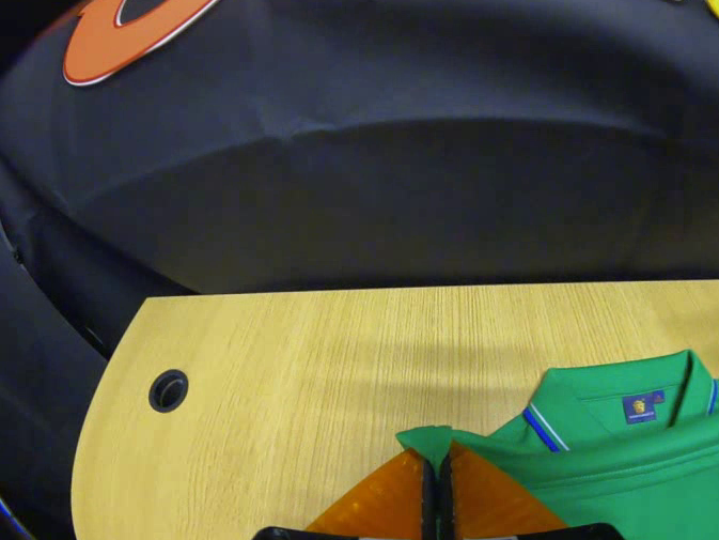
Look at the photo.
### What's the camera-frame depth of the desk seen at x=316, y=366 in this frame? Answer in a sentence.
Its depth is about 0.351m.

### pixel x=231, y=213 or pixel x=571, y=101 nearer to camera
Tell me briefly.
pixel x=571, y=101

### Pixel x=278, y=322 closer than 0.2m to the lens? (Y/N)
N

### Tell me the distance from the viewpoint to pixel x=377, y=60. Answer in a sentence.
That's 0.197m.

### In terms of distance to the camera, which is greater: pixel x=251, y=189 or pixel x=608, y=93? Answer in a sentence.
Pixel x=251, y=189, it's more distant.

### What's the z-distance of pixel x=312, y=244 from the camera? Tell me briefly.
About 0.334m.

